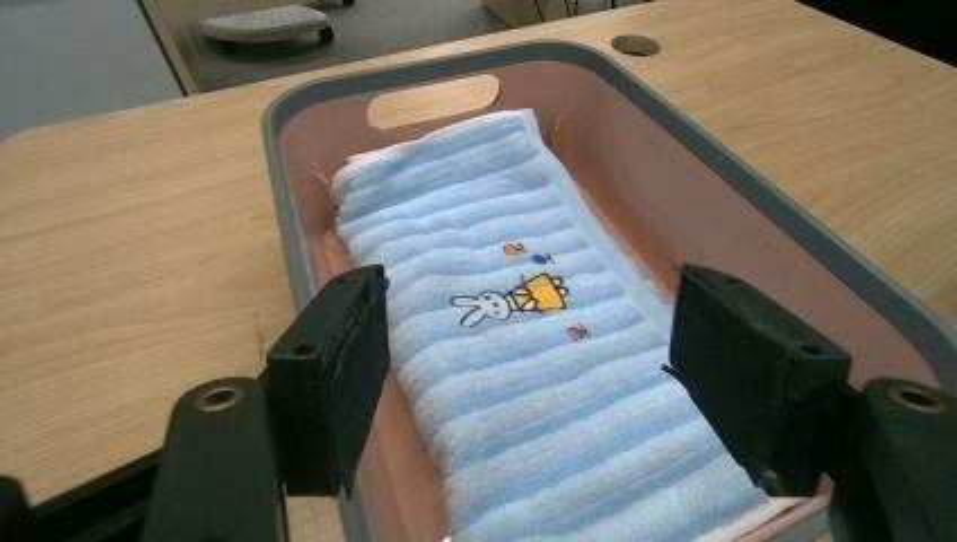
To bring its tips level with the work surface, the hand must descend 12.7cm.
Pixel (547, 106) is 5.1cm above the work surface.
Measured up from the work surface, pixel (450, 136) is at 4.8cm.
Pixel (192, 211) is 0.0cm above the work surface.
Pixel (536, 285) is 2.3cm above the work surface.
